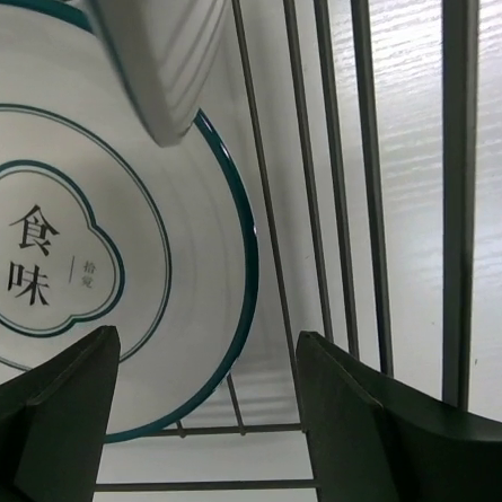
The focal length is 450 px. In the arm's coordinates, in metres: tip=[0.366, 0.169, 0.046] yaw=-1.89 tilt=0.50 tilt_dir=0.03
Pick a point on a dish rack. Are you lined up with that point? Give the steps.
Dish rack: pixel (456, 98)
Going straight down, the gripper lands at: (227, 278)
Gap right in the image ~ 0.081 m
Gap up in the image ~ 0.075 m
Image right, in the arm's axes = (cos(yaw), sin(yaw)) = (cos(-1.89), sin(-1.89)) = (-0.314, -0.949)
Image up, in the arm's axes = (-sin(yaw), cos(yaw)) = (0.949, -0.314)
Move = gap right * image right + gap up * image up = 0.081 * (-0.314, -0.949) + 0.075 * (0.949, -0.314) = (0.046, -0.100) m
New position = tip + move = (0.366, 0.169) + (0.046, -0.100) = (0.412, 0.069) m
Distance to move = sqrt(0.046**2 + (-0.100)**2) = 0.110 m
Lined up (within 0.02 m)? 0.110 >= 0.02, so no
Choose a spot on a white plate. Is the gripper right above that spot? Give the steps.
White plate: pixel (19, 219)
Going straight down, the gripper lands at: (227, 278)
Gap right in the image ~ -0.096 m
Gap up in the image ~ 0.025 m
Image right, in the arm's axes = (cos(yaw), sin(yaw)) = (cos(-1.89), sin(-1.89)) = (-0.314, -0.949)
Image up, in the arm's axes = (-sin(yaw), cos(yaw)) = (0.949, -0.314)
Move = gap right * image right + gap up * image up = -0.096 * (-0.314, -0.949) + 0.025 * (0.949, -0.314) = (0.054, 0.083) m
New position = tip + move = (0.366, 0.169) + (0.054, 0.083) = (0.420, 0.252) m
Distance to move = sqrt(0.054**2 + 0.083**2) = 0.099 m
Lined up (within 0.02 m)? 0.099 >= 0.02, so no
